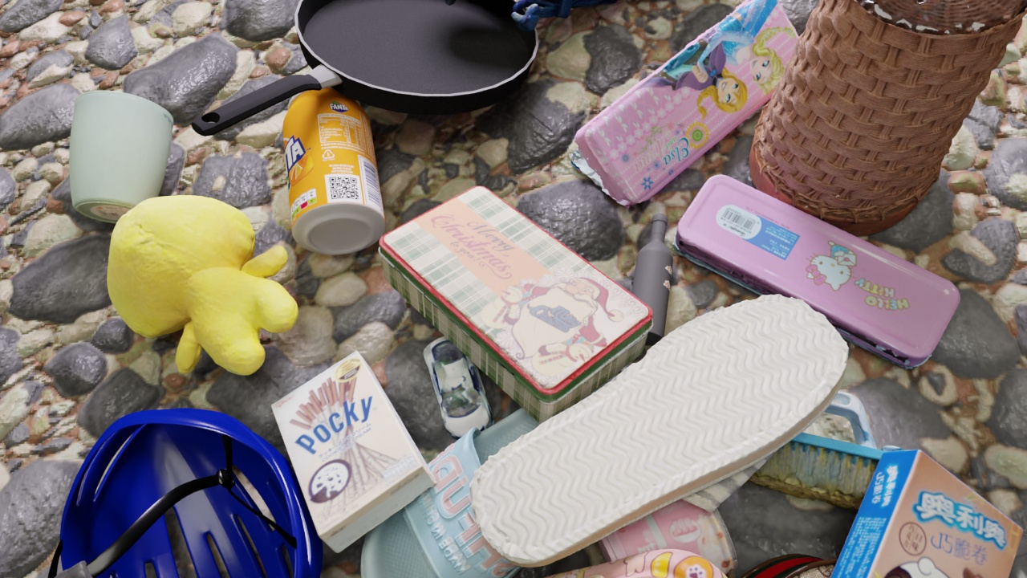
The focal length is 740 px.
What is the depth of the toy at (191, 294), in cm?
61.7
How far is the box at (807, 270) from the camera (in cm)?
58.9
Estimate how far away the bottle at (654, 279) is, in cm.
60.3
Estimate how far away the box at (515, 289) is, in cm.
57.1
